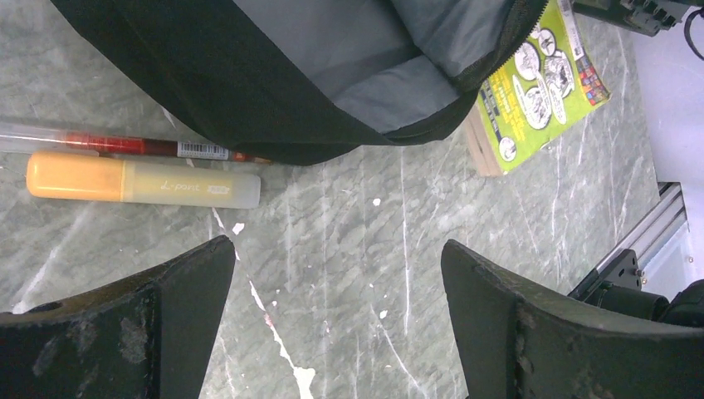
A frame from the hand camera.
quick check: the red pen at [125, 144] left or right of the tool tip
=> left
With a tolerance of 50 millimeters, is the gripper pointed at the orange-capped highlighter at [142, 184]? Answer yes or no.
=> No
What's the depth to the red pen at [125, 144]? Give it in mm. Leave out the unit.
=> 203
